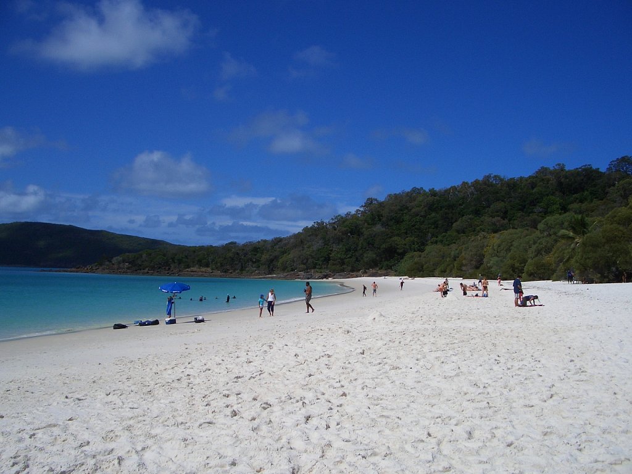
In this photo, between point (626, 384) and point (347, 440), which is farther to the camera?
point (626, 384)

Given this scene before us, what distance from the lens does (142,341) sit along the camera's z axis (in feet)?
42.3

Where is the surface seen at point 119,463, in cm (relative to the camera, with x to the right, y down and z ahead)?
(-181, 208, 407)

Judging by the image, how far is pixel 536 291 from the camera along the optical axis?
26.7 m

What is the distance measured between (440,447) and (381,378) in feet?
7.56

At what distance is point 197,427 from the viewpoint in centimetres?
487

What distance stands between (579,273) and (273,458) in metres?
33.9

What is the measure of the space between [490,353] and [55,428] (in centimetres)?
675

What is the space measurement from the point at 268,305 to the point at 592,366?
49.0 ft

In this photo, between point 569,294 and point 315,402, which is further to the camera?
point 569,294

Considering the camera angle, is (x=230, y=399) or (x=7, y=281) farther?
(x=7, y=281)

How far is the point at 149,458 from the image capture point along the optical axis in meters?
4.18

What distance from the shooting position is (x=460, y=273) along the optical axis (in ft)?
218

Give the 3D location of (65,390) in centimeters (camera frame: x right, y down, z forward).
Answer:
(-379, 233, 671)

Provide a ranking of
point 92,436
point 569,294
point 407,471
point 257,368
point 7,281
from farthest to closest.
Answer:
point 7,281 → point 569,294 → point 257,368 → point 92,436 → point 407,471

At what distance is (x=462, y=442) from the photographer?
4289 mm

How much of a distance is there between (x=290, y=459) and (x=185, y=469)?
3.09 feet

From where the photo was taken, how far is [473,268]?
63188mm

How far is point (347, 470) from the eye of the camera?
12.7ft

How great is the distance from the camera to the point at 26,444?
445 centimetres

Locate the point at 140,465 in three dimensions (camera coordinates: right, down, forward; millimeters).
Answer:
(-1601, 2085, 4043)

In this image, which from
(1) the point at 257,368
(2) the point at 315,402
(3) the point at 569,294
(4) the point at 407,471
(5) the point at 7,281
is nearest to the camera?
(4) the point at 407,471

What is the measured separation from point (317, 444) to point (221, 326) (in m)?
12.6
